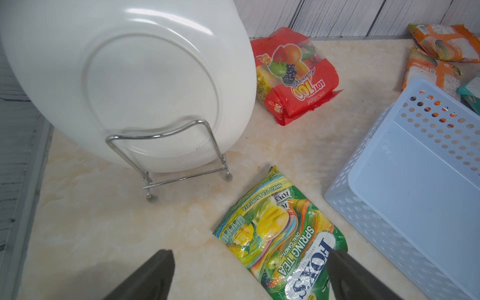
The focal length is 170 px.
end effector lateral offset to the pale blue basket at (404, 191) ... Right: 27.4 cm
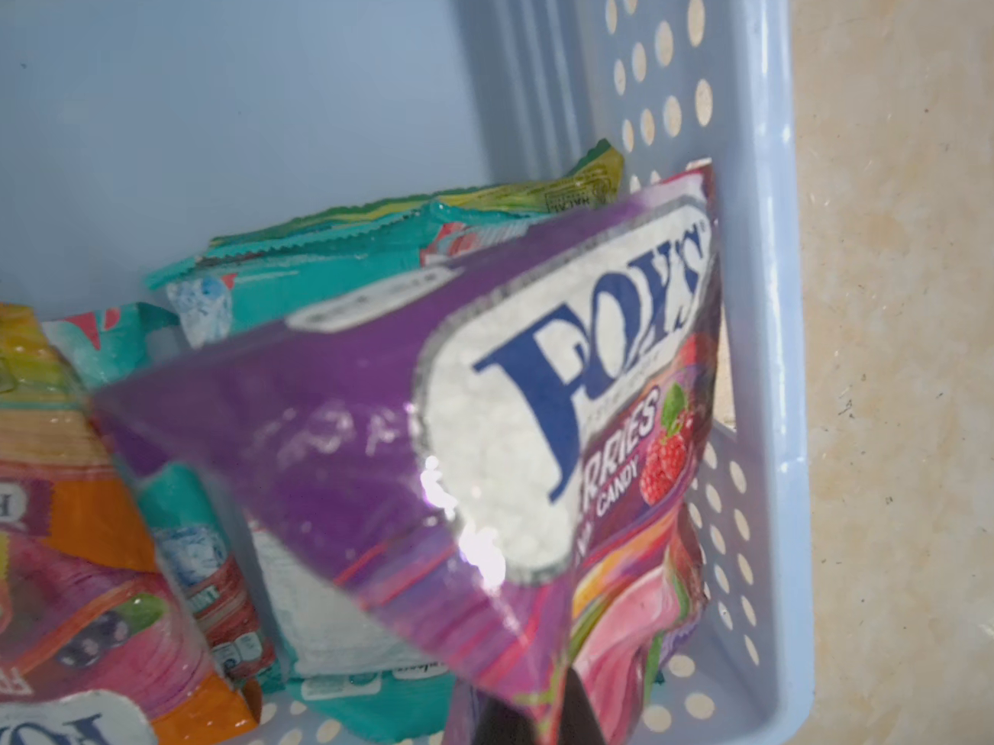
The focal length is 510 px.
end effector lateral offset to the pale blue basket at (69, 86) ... Left: 13.2 cm
